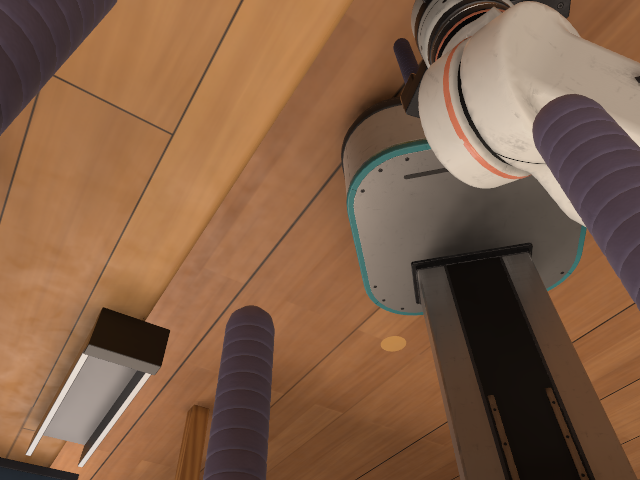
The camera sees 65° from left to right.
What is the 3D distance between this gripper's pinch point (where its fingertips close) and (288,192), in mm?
1191

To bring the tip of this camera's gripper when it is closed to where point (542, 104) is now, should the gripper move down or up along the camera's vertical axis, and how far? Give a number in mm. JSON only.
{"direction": "up", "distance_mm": 44}

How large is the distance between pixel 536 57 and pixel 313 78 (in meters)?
0.911

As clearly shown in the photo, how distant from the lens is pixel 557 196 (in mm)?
283

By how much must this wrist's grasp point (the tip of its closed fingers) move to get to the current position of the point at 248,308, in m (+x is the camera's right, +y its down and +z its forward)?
(-0.021, 0.045, 0.033)

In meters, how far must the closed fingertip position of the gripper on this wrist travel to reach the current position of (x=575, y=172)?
0.067

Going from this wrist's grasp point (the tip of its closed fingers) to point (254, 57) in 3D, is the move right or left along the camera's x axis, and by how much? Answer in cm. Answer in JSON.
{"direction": "left", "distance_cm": 4.0}

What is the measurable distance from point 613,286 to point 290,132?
114.6cm

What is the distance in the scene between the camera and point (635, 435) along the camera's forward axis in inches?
89.25

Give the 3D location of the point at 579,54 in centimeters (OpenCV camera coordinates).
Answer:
(13.4, -9.6, 26.0)

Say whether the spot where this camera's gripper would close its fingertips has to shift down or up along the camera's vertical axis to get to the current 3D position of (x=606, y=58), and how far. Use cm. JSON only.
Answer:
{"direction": "up", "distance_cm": 7.2}

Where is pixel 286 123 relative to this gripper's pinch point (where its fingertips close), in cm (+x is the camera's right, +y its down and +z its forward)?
(-7.5, -25.3, 104.9)

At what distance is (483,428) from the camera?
0.839 metres

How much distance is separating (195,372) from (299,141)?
3.457 ft

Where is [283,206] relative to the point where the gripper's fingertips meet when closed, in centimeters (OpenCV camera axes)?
(-9.4, -6.8, 121.5)

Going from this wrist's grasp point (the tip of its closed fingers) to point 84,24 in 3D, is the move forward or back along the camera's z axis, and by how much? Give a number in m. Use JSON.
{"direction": "back", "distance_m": 0.054}

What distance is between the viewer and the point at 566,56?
25.8 centimetres

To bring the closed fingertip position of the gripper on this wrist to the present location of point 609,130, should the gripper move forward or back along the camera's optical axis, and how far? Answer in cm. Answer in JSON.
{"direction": "back", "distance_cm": 3.1}

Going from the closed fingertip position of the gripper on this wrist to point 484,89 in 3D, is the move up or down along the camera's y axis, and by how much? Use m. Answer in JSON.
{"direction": "up", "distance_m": 0.053}

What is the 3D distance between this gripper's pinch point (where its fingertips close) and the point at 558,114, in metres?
0.064
